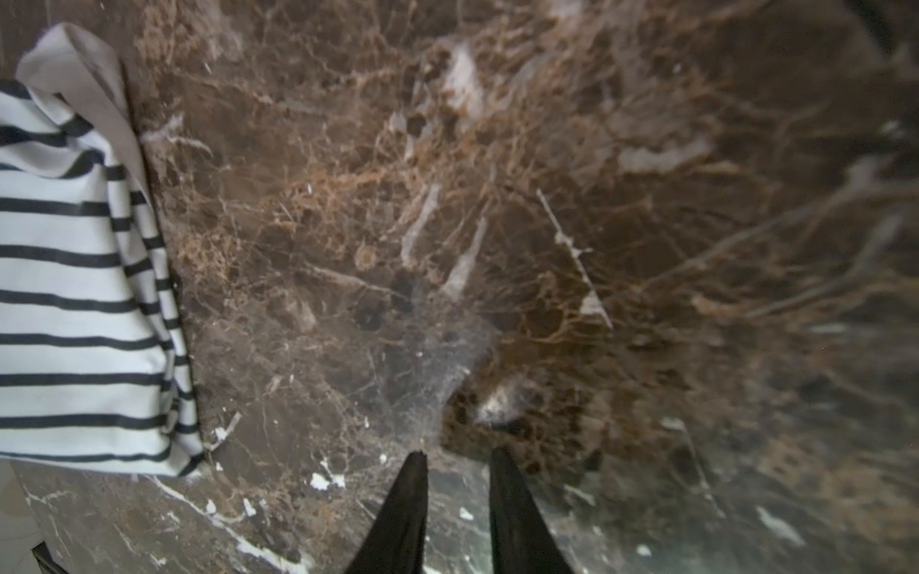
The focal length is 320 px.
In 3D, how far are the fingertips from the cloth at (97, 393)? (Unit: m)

0.181 metres

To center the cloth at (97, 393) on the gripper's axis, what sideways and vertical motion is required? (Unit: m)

0.172 metres left; 0.023 metres down

